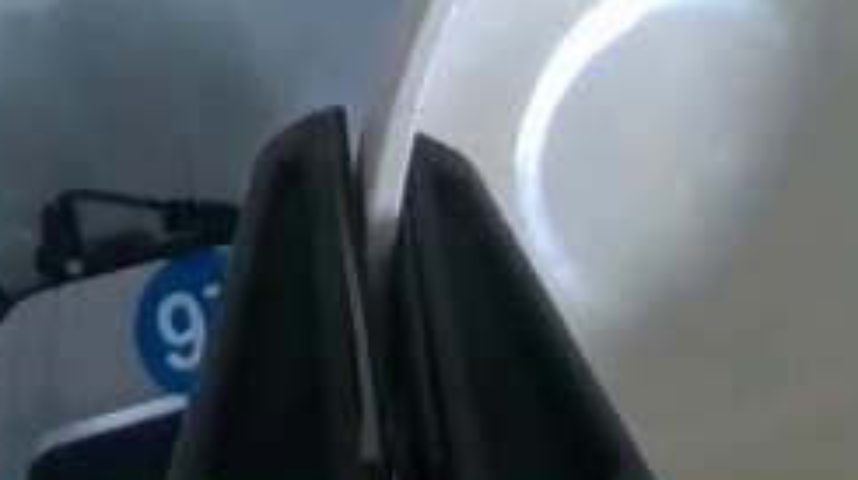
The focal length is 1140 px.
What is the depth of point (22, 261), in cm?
92.2
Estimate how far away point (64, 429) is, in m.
0.683
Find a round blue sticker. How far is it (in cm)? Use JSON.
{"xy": [180, 303], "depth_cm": 67.1}
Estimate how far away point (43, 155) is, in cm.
91.9
